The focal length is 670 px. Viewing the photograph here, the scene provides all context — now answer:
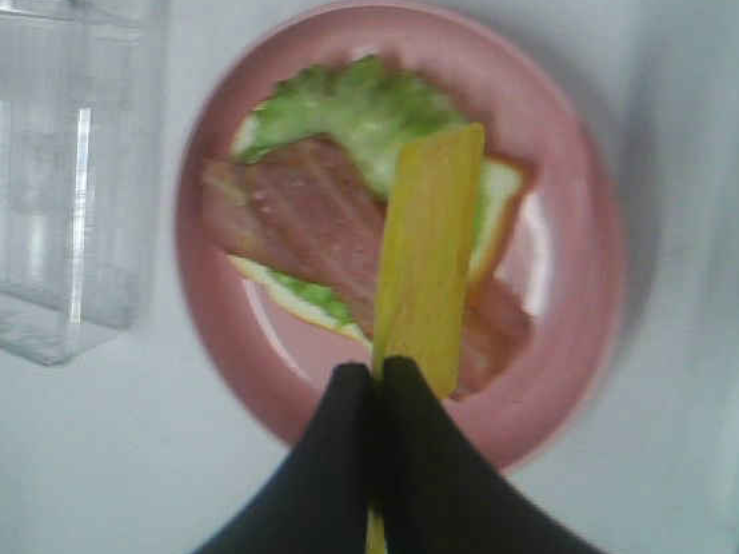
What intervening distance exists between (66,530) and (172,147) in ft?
0.82

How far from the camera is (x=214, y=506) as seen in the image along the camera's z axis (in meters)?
0.38

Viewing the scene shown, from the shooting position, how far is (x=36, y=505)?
0.43 meters

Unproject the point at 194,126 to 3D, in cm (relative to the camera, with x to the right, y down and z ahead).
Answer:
(-8.1, -7.0, 30.5)

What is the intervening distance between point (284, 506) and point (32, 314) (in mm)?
387

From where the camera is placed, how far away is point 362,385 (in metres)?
0.11

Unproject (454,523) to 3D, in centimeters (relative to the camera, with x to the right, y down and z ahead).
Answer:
(0.9, 2.6, 7.1)

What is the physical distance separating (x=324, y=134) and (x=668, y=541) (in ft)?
0.72

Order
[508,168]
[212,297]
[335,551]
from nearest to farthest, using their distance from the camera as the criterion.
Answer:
[335,551] < [508,168] < [212,297]

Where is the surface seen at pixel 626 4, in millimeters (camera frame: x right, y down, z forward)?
(101, -107, 260)

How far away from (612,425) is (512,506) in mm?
229

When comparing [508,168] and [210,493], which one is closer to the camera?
[508,168]

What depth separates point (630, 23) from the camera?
26.0 centimetres

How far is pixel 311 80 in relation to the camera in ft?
0.95

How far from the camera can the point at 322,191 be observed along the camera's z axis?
0.929 ft

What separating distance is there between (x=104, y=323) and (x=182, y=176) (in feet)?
0.40

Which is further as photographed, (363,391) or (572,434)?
(572,434)

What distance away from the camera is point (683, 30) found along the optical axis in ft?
0.83

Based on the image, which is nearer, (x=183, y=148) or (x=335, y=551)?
(x=335, y=551)

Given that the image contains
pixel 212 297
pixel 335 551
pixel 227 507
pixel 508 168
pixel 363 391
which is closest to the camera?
pixel 335 551

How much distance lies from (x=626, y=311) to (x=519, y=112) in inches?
3.63

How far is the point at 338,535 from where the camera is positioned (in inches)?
2.75

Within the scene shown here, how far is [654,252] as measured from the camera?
0.881 feet
